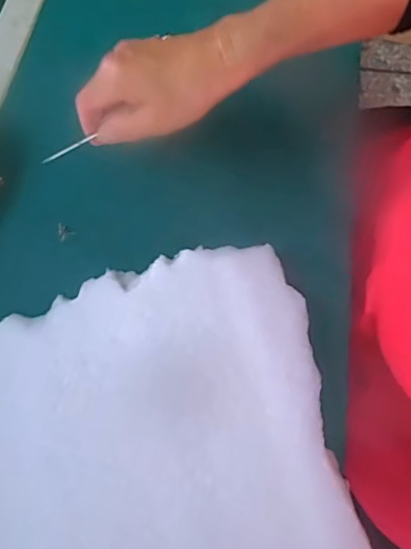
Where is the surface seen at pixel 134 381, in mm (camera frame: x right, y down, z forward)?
(-45, 63, 334)

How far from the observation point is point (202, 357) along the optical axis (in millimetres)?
336

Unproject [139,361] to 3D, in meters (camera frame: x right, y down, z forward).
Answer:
(-0.043, 0.052, 0.337)

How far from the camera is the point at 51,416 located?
33.2 cm

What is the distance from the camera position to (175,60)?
11.93 inches

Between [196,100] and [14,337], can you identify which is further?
[14,337]

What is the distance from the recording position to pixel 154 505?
1.037 ft

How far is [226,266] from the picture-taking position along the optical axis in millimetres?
350

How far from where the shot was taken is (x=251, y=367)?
13.03 inches

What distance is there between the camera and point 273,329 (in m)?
0.337

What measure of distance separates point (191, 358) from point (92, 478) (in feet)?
0.288

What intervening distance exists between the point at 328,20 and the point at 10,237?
0.899ft

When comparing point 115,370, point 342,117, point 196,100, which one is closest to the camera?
point 196,100

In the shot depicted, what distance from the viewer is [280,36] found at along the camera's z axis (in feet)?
0.972

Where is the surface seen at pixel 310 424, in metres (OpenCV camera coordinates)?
(0.062, 0.084, 0.320)

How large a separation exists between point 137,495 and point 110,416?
1.77 inches

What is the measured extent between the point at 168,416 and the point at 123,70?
0.219 m

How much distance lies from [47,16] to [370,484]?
468 millimetres

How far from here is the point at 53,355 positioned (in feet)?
1.119

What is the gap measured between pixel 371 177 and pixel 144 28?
9.88 inches

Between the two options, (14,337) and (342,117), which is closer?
(14,337)

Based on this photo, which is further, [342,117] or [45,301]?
[342,117]

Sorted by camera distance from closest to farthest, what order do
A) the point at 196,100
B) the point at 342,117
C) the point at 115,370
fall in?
the point at 196,100
the point at 115,370
the point at 342,117
